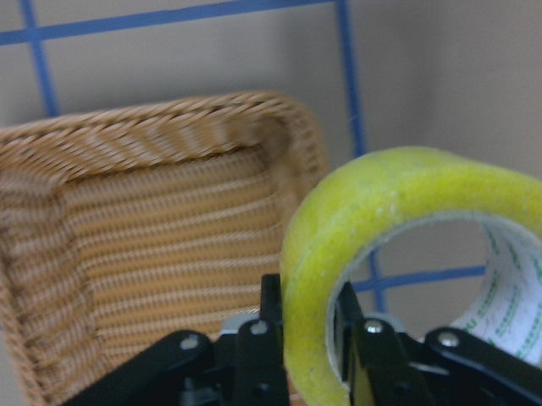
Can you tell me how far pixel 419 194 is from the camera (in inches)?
4.70

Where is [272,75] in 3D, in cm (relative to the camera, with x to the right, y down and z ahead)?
(-0.5, -10.1, 31.6)

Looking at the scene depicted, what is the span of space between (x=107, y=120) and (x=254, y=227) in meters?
0.137

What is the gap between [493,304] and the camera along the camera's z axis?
18.1cm

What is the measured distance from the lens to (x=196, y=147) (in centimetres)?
30.8

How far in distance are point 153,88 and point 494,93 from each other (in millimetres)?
275

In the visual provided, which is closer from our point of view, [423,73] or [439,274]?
[423,73]

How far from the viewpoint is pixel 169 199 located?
0.324 metres

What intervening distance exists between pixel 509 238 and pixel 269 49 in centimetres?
23.0

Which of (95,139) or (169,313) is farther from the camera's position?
(169,313)

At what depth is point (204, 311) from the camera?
0.340m

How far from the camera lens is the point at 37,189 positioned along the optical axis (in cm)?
30.0

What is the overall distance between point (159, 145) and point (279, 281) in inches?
7.53

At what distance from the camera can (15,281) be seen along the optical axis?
0.284 meters

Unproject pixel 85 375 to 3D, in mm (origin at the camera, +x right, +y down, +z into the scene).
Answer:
(-159, 144, 326)

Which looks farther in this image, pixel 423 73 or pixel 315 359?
pixel 423 73

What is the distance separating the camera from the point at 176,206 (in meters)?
0.326

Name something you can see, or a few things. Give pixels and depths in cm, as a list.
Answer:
- basket [169,128]: 28.0 cm
- tape [339,228]: 12.4 cm
